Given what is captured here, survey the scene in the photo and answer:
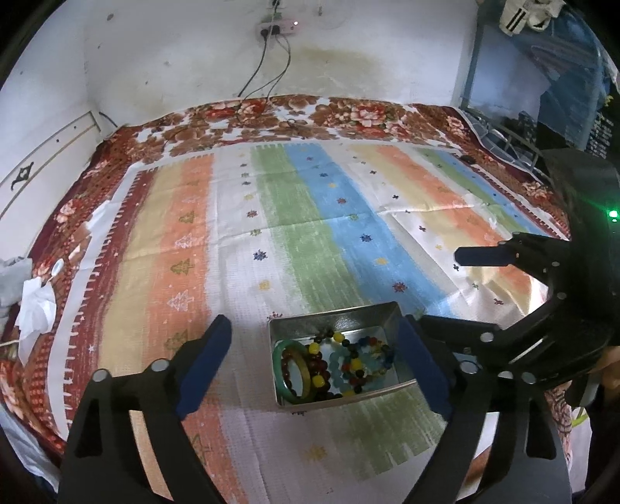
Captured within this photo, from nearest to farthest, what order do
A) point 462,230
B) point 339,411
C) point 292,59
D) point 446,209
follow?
point 339,411 → point 462,230 → point 446,209 → point 292,59

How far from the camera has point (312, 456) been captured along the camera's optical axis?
18.4cm

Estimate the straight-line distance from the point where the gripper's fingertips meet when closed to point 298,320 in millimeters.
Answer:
114

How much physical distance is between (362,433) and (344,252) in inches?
11.02

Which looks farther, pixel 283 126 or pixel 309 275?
pixel 283 126

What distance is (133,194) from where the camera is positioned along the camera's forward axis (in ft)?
1.636

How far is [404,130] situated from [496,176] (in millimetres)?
485

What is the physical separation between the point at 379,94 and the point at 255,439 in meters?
1.439

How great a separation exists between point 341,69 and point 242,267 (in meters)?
1.126

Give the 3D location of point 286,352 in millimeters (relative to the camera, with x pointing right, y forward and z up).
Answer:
(-32, 256, -110)

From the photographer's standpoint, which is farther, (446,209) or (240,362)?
(446,209)

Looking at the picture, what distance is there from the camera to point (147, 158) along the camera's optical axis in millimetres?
636

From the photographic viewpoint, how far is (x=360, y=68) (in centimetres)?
92.4

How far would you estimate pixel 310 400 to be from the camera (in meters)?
0.228

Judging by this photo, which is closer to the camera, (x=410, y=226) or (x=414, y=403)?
(x=414, y=403)

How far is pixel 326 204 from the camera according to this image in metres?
0.492

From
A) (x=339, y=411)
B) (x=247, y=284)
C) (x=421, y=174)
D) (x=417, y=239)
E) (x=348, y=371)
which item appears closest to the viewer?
(x=339, y=411)

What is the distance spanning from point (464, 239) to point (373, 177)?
11.17 inches

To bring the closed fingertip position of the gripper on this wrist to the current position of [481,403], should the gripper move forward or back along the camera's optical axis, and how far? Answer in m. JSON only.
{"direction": "back", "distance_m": 0.083}

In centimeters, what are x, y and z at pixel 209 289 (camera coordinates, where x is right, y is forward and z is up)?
(-15.4, 32.5, -4.9)

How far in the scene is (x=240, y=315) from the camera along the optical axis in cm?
30.1

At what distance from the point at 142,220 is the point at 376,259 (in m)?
0.498

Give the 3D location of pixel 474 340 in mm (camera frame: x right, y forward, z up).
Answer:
(84, 99, -45)

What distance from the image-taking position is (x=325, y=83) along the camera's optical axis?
0.963 meters

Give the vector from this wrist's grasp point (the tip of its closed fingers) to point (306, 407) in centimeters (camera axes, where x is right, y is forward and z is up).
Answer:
(-0.7, 6.3, -10.9)

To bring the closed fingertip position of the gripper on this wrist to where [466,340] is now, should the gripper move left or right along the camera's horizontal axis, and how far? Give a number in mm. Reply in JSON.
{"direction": "right", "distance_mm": 82}

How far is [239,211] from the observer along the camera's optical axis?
0.459 meters
